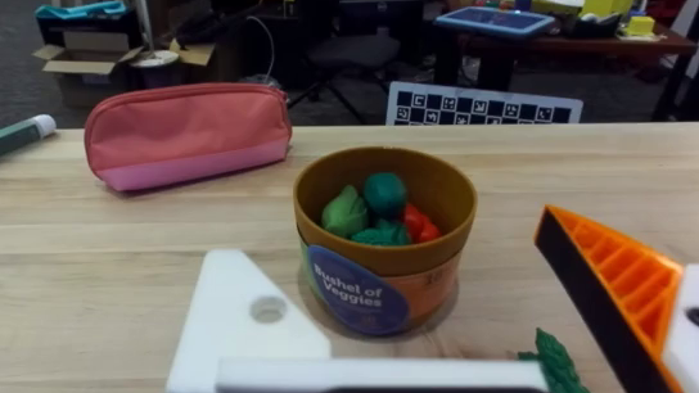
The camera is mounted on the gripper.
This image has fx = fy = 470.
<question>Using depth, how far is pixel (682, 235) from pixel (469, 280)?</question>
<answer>approximately 23.7 cm</answer>
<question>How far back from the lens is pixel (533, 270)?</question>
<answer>approximately 43.4 cm</answer>
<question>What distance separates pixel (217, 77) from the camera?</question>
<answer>approximately 315.1 cm</answer>
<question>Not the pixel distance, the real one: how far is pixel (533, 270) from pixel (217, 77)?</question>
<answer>approximately 304.9 cm</answer>
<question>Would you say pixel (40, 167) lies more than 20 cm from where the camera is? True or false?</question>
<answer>true</answer>
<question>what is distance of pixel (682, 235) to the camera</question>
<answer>approximately 48.4 cm</answer>
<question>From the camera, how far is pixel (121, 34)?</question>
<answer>approximately 293.7 cm</answer>
